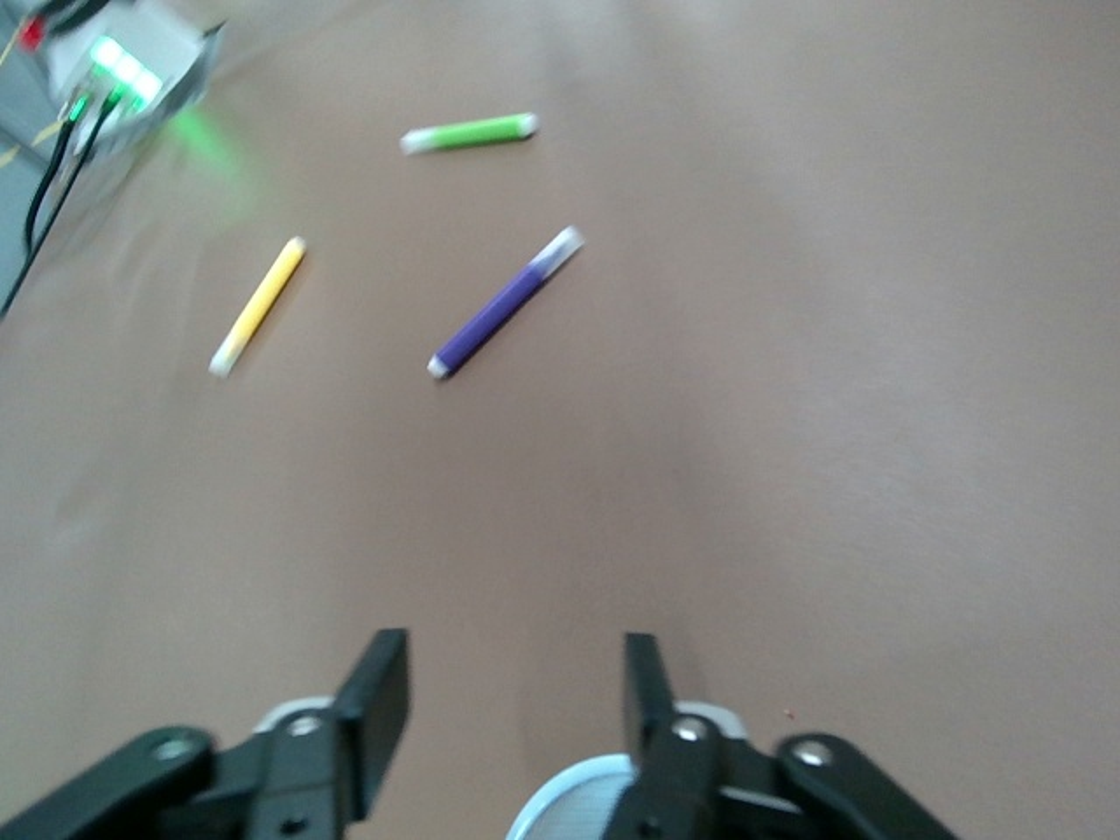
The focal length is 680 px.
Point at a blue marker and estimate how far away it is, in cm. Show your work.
Location: (543, 266)
Opposite edges: (432, 374), (578, 233)
Size in the image = sqrt((578 - 432)**2 + (374 - 233)**2) = 203 px
Physical size ~ 13.6 cm
Distance = focal length * physical size / size in the image = 680 * 13.6 / 203 = 45.6 cm
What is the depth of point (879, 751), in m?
0.259
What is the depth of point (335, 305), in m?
0.536
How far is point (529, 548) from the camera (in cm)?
36.4
